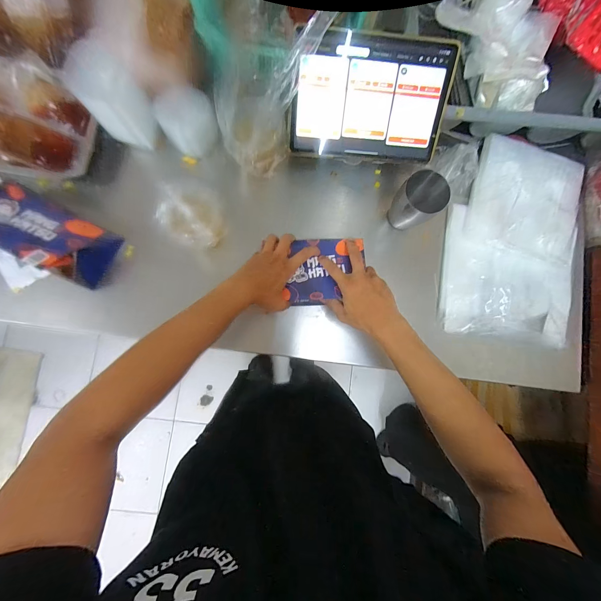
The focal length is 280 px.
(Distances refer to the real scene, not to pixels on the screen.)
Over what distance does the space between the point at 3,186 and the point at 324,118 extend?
21.01 inches

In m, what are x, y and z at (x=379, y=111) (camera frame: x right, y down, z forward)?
(0.132, -0.316, 0.461)

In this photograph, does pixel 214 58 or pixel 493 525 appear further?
pixel 214 58

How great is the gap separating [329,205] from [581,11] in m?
0.558

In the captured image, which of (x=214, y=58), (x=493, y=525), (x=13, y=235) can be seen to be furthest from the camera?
(x=214, y=58)

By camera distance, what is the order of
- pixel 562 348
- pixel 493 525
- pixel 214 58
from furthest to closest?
pixel 562 348, pixel 214 58, pixel 493 525

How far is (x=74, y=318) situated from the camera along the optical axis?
561mm

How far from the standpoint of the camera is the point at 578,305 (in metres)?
0.546

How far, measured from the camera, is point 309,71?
435 mm

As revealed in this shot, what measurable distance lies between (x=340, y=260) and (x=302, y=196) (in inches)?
8.55

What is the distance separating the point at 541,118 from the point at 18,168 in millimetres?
950

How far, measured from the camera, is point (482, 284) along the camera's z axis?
0.520m

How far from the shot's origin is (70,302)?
0.542m

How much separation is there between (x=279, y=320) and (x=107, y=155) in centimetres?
47.4

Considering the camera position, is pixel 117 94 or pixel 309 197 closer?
pixel 117 94

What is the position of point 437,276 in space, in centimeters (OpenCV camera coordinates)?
(26.9, -4.8, 53.9)

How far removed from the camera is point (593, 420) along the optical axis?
2.015 feet

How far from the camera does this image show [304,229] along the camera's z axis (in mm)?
643

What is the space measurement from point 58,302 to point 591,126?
43.65 inches

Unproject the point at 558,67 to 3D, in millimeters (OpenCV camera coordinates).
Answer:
(509, -461, 544)

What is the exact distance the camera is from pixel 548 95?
0.572 m

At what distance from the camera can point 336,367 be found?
54.24 inches

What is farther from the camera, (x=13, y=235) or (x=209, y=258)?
(x=209, y=258)
